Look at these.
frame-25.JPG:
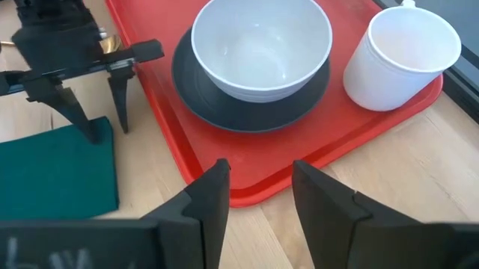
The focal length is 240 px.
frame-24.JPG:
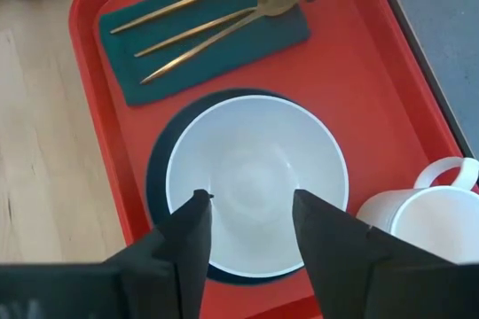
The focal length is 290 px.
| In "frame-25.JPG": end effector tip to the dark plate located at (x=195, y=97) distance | 20.8 cm |
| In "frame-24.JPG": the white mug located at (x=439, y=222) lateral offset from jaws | right by 15.7 cm |
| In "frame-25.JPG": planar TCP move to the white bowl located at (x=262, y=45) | right by 2.2 cm and up by 5.3 cm |
